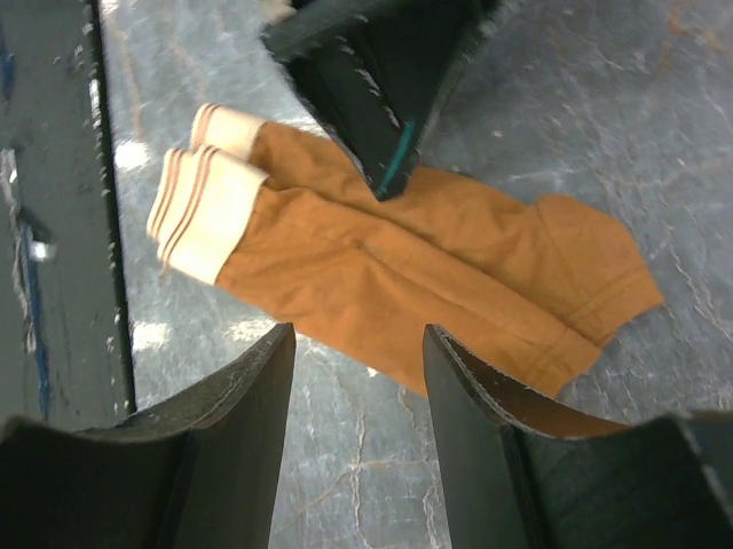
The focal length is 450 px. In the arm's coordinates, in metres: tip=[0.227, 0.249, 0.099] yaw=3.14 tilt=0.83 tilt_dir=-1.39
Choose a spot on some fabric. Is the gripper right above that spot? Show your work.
Fabric: pixel (535, 283)
Where the gripper would land: (387, 310)
Gap right in the image ≈ 0.069 m
Gap up in the image ≈ 0.013 m
Image right, in the arm's axes = (cos(yaw), sin(yaw)) = (cos(3.14), sin(3.14)) = (-1.000, 0.002)
Image up, in the arm's axes = (-sin(yaw), cos(yaw)) = (-0.002, -1.000)
Move = gap right × image right + gap up × image up = 0.069 × (-1.000, 0.002) + 0.013 × (-0.002, -1.000) = (-0.069, -0.013) m
Target = tip + move = (0.227, 0.249) + (-0.069, -0.013) = (0.158, 0.236) m
Distance to move = √((-0.069)² + (-0.013)²) = 0.070 m
Lined up (within 0.02 m)? 0.070 ≥ 0.02, so no
